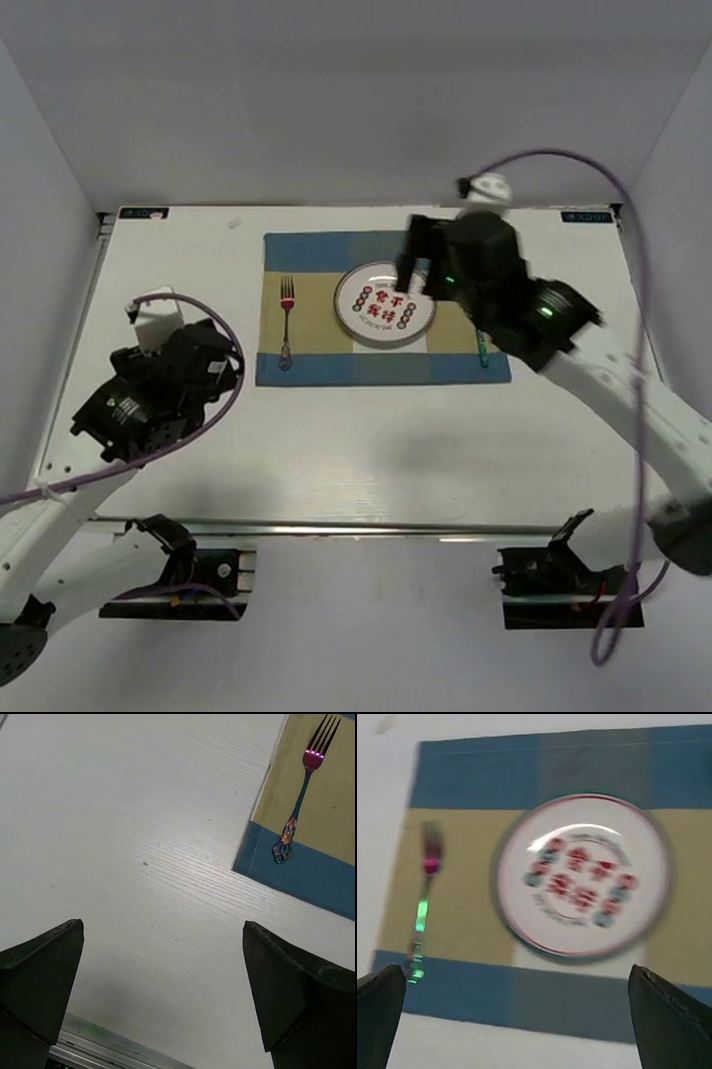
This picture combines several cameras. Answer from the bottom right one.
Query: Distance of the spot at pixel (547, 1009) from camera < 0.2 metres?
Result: nope
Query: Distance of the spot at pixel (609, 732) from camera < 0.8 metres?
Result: yep
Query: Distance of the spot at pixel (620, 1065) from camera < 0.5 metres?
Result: yep
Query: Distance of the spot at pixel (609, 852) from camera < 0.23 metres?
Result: nope
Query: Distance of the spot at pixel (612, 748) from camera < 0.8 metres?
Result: yep
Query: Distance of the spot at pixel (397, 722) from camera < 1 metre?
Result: yep
